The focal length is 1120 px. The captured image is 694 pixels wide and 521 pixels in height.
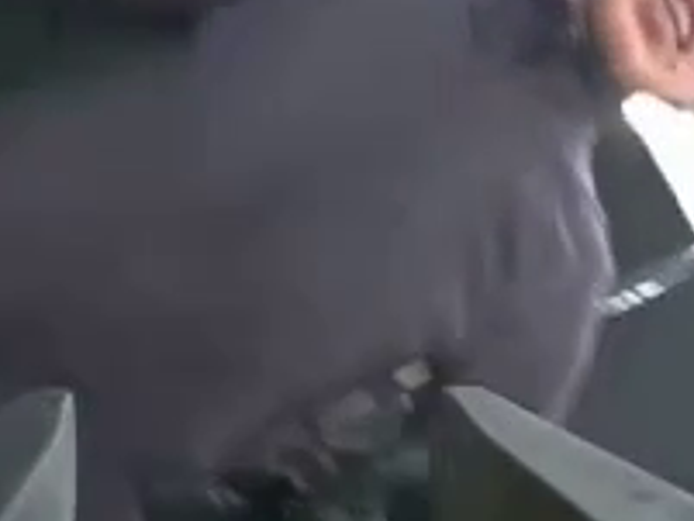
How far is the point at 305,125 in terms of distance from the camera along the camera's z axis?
25.18 inches

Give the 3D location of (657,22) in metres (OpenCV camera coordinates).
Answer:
(0.176, -0.138, 0.684)

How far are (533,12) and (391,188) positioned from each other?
139mm

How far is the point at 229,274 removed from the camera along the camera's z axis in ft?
2.044

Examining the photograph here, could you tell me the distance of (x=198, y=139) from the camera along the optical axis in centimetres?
62.8

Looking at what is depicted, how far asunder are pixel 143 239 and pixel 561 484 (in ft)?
1.792

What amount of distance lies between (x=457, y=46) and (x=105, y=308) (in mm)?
256

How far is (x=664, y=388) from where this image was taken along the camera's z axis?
57.69 inches

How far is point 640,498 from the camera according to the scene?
8.4 centimetres

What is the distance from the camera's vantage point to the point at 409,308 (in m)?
0.652

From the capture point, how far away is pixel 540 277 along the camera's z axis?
0.692m

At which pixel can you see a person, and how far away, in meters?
[222,212], 0.624 meters

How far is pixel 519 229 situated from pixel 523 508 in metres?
0.600

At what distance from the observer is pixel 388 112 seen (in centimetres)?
65.3

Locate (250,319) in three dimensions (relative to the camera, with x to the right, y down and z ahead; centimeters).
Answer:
(-5.5, 3.3, 62.6)
